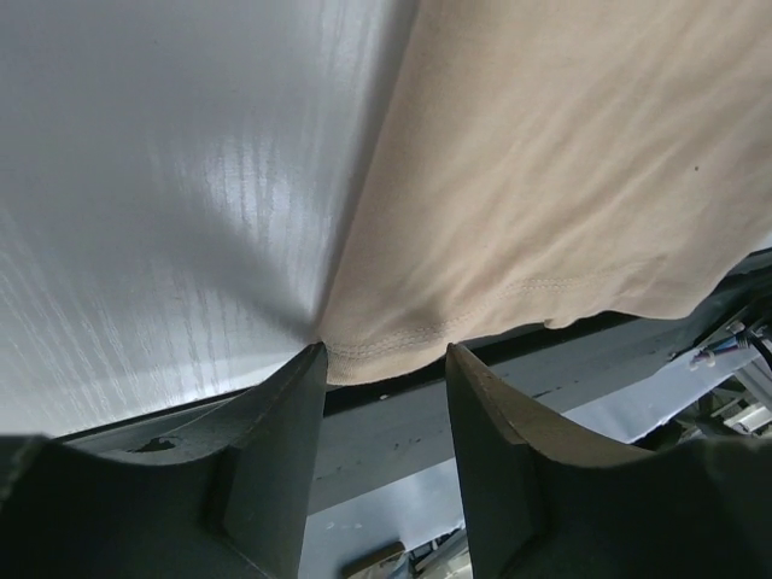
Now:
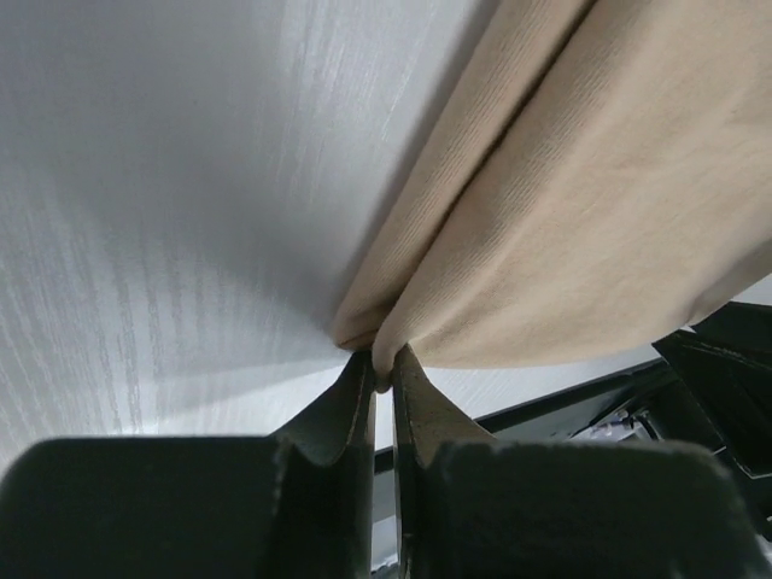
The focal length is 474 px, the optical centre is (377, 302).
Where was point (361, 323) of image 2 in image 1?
moved
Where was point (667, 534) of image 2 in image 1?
on the gripper
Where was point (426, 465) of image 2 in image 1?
on the gripper
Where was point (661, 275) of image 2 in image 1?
out of view
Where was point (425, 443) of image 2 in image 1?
on the gripper
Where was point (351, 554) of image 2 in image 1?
on the gripper
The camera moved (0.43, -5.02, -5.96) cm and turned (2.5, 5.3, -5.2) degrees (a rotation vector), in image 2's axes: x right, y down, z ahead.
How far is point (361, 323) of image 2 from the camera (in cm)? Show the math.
In image 1: it moved, so can't triangulate
Estimated depth: about 13.9 cm
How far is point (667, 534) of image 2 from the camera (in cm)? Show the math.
In image 1: it moves with the camera, so can't triangulate
Estimated depth: about 2.9 cm
